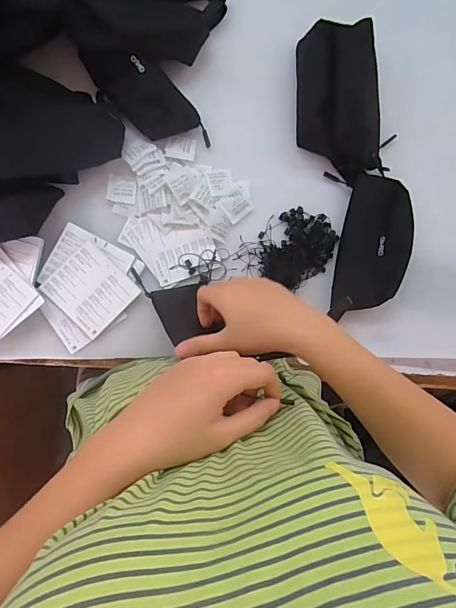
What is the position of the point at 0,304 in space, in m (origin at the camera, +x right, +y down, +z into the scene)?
(-0.290, 0.000, 0.502)

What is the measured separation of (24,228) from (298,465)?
420 mm

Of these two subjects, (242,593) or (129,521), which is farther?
(129,521)

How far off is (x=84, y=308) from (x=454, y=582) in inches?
18.48

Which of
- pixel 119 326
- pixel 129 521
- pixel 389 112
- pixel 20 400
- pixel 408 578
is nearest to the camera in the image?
pixel 408 578

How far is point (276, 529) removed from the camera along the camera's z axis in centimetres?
19.9

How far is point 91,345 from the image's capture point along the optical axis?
530mm

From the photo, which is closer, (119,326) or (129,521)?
(129,521)

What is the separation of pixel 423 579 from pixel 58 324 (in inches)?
18.99

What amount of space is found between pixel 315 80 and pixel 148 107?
225 mm

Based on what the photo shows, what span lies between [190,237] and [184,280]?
6.2 centimetres

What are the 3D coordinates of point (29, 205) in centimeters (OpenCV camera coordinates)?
(-23.4, -11.6, 46.5)

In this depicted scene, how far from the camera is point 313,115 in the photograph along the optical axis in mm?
523

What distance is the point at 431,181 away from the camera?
0.589m

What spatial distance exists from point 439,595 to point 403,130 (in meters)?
0.622

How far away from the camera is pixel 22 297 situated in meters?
0.502

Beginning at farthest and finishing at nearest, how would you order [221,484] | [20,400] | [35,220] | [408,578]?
[20,400], [35,220], [221,484], [408,578]

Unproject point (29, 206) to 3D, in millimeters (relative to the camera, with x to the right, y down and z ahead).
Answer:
(-234, -115, 465)

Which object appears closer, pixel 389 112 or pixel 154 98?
pixel 154 98

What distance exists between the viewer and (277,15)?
0.572m

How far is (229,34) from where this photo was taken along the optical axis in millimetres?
559

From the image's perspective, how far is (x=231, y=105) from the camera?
0.563 meters

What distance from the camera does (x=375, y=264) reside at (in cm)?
54.0
